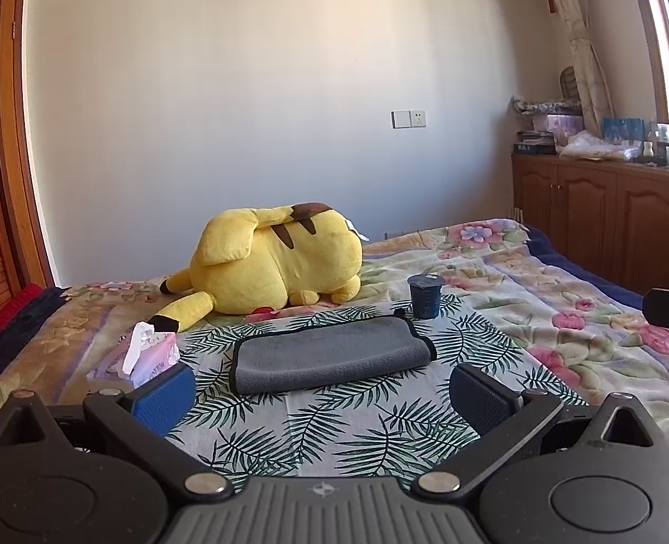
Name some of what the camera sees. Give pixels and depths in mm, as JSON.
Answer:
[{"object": "gray towel", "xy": [330, 351], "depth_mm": 600}, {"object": "yellow plush toy", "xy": [269, 264], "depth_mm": 836}, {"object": "palm-leaf cloth", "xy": [322, 431], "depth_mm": 438}, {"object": "tissue box", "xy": [150, 359], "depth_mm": 527}, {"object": "dark blue cup", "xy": [424, 297], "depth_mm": 691}]

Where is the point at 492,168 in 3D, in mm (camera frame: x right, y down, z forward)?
(842, -552, 1933)

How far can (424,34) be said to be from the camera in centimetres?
169.3

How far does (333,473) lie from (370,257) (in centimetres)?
80.9

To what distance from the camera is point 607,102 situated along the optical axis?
1.447 m

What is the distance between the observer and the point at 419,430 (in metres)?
0.423

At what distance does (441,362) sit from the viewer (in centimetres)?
55.9

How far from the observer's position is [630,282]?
1224 mm

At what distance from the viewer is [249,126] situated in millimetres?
1723

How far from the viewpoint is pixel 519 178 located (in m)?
1.912

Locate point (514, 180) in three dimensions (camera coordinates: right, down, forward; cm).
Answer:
(98.3, -50.0, 196.1)

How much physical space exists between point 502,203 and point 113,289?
1.889 metres

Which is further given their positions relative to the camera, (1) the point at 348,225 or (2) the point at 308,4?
(2) the point at 308,4

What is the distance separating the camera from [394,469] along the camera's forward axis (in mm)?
361

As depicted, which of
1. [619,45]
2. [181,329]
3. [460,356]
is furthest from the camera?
[619,45]

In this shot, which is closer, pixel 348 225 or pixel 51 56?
pixel 348 225

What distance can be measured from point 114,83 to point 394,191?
1.500m

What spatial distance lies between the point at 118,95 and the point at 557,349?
198.5 cm
